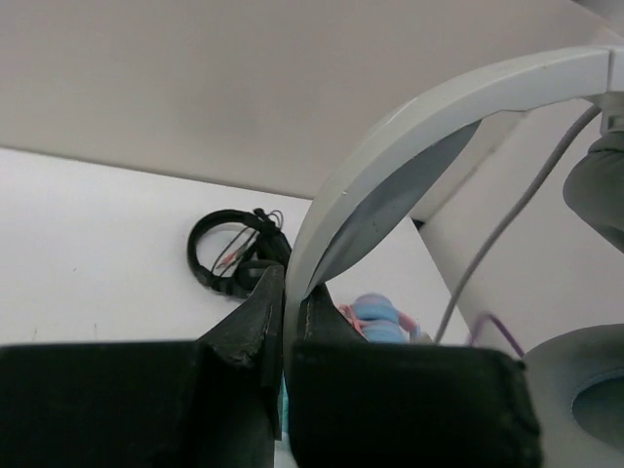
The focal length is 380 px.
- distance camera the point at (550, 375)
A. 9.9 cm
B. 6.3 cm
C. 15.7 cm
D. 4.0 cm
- C
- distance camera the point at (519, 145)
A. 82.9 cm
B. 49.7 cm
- A
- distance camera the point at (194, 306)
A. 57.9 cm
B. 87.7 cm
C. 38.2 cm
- A
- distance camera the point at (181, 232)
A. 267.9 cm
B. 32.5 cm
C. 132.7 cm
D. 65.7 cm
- D
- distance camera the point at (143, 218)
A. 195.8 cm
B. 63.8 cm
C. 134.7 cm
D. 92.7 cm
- B
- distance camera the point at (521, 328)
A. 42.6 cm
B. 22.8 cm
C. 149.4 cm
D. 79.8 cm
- D
